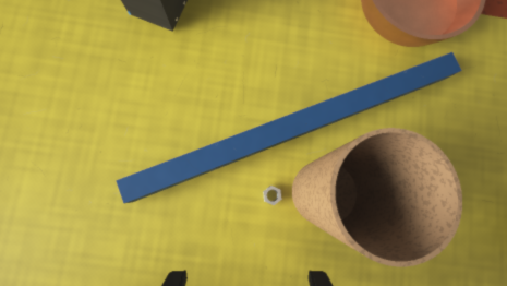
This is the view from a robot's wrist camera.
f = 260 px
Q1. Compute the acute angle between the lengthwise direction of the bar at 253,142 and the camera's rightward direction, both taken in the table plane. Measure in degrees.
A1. approx. 22°

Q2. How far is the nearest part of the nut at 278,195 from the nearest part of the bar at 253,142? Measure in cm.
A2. approx. 2.0 cm

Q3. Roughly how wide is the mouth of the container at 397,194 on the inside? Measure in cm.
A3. approx. 4.1 cm

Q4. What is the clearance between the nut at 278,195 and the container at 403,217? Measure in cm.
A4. approx. 0.7 cm

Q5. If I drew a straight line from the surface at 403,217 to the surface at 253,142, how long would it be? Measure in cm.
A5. approx. 7.8 cm

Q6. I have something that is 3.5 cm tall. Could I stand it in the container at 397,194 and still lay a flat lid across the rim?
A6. yes

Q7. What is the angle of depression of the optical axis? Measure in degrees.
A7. approx. 79°

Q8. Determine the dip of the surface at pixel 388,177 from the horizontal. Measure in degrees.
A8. approx. 87°

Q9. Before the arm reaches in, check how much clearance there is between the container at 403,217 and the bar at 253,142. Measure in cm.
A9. approx. 1.6 cm

